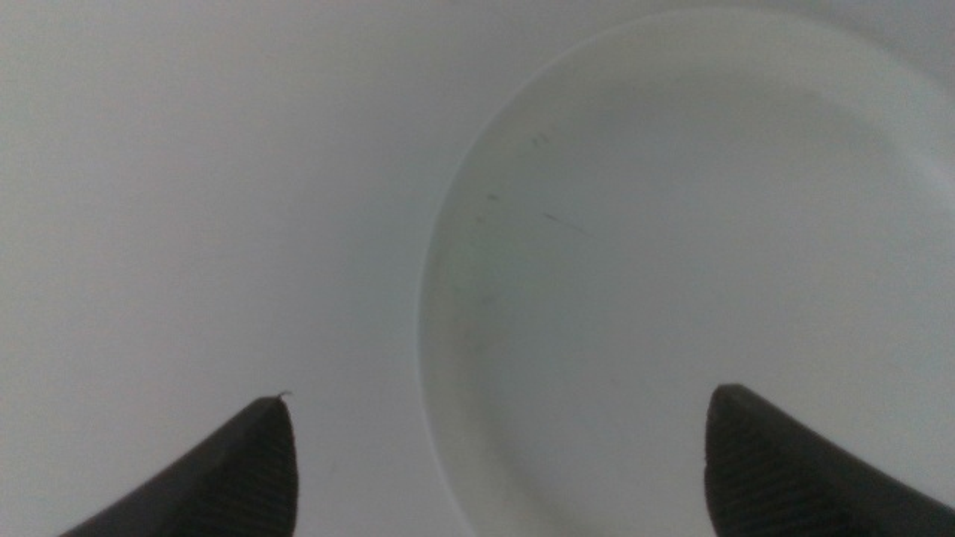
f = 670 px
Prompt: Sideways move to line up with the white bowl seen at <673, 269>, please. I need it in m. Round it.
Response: Right: 0.06 metres

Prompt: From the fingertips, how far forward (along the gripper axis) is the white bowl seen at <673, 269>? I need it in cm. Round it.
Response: Approx. 10 centimetres

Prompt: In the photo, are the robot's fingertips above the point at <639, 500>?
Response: Yes

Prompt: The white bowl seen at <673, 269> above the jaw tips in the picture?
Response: Yes

